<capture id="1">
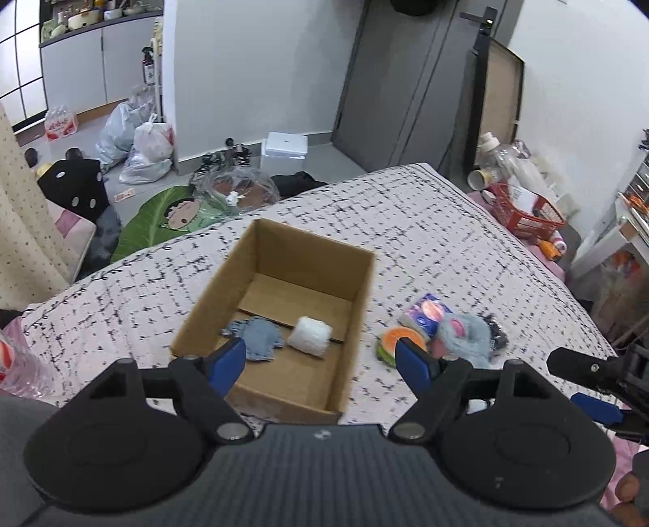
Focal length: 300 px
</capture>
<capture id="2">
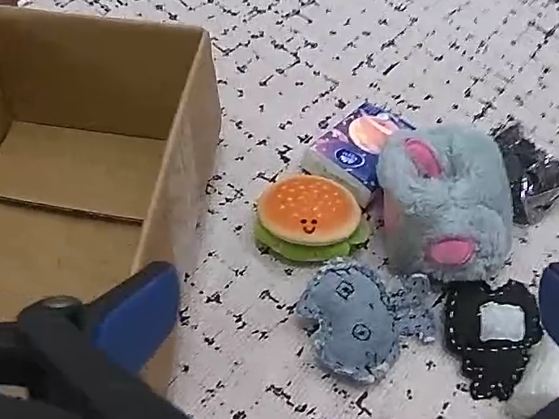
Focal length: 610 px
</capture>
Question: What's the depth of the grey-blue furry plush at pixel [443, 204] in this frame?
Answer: 30.6 centimeters

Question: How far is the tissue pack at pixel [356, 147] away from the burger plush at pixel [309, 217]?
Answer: 6.9 centimeters

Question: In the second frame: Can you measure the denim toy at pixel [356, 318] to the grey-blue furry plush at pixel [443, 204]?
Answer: 7.3 centimeters

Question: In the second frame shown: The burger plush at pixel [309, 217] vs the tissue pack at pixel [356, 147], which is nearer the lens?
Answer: the burger plush

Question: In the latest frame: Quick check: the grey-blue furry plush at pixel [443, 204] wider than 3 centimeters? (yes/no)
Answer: yes

